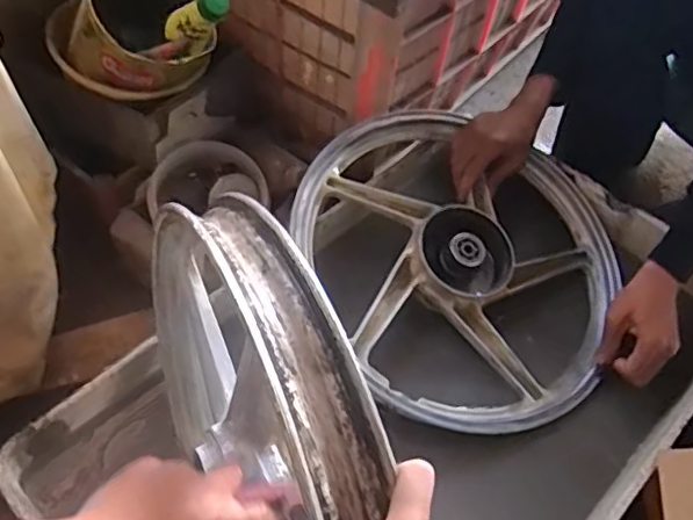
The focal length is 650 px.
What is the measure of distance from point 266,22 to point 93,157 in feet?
0.968

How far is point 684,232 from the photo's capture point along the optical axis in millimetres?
853

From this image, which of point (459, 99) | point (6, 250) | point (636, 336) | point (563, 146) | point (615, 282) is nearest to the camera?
point (6, 250)

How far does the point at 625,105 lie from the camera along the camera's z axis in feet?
3.285

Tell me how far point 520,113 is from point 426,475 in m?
0.673

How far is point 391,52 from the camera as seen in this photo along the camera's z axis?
832mm

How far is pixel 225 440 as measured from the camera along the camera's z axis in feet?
1.682

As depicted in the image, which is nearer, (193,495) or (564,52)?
(193,495)

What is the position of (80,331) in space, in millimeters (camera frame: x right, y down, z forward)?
(-346, 93, 843)

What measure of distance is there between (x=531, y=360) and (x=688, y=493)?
22.5 cm

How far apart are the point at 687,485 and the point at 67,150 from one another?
799 mm

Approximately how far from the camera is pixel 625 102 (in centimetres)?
100.0

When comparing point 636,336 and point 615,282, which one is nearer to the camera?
point 636,336

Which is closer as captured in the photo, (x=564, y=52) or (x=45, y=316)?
(x=45, y=316)

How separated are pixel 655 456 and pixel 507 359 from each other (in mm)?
192

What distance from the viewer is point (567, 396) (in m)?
0.776

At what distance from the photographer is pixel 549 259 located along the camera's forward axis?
86.7cm

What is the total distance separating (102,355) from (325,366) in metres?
0.554

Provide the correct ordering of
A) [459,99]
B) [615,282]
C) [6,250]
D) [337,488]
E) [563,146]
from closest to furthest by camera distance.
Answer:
[337,488] < [6,250] < [615,282] < [563,146] < [459,99]

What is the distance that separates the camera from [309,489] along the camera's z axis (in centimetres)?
31.6

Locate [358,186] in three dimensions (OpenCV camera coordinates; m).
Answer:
(0.016, -0.099, 0.868)

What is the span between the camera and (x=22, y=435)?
662mm

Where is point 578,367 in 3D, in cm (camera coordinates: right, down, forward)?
(28.6, 13.2, 79.7)
